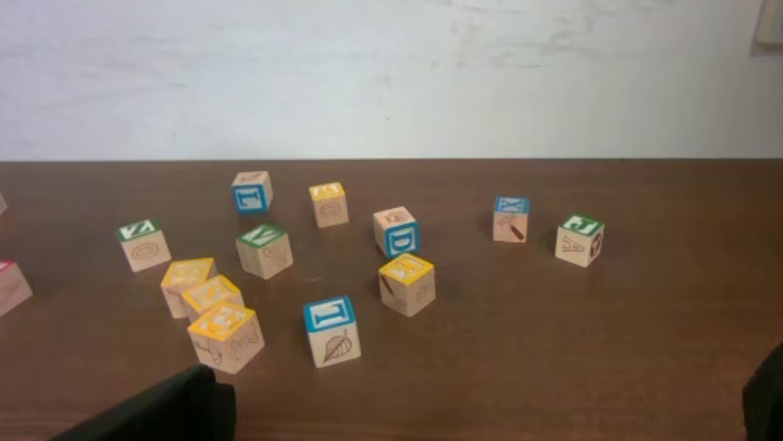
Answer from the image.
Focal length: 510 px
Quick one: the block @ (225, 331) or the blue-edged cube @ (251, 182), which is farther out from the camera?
The blue-edged cube.
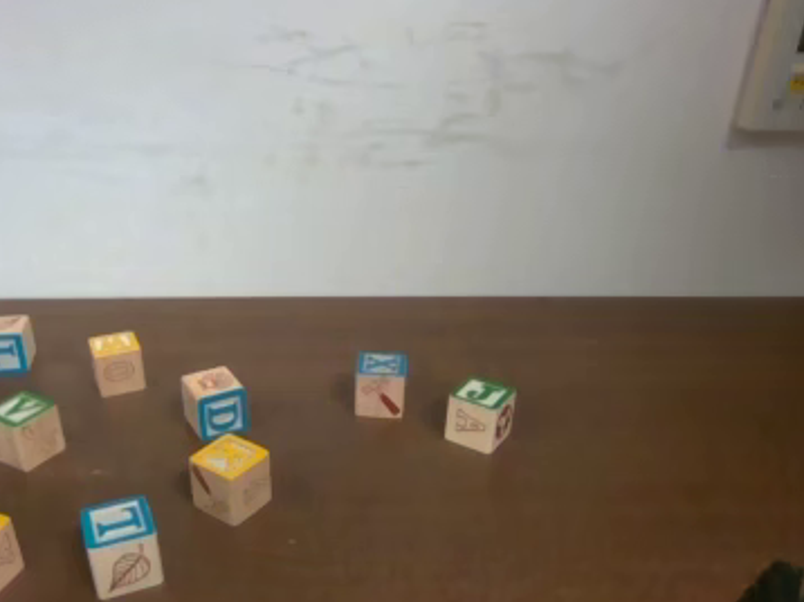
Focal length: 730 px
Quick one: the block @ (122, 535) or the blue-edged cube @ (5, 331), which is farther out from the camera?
The blue-edged cube.
